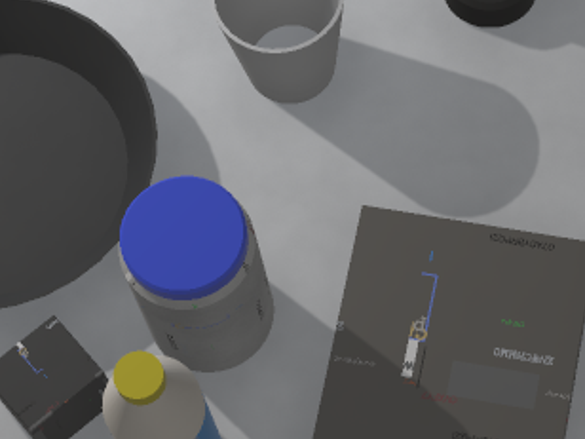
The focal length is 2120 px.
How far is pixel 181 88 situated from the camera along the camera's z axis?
1539 millimetres

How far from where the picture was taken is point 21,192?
4.965 ft

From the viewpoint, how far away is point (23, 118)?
153.5cm

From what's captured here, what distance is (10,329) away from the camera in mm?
1479

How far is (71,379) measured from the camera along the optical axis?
1400 millimetres

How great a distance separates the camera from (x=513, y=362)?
1406mm

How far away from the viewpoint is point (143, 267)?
52.17 inches

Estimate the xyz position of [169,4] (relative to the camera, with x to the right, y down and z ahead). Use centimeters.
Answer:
(-8.9, -15.7, 156.5)

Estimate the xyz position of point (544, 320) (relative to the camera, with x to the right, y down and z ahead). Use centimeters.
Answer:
(16.8, 6.7, 141.5)

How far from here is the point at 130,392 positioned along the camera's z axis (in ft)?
4.149
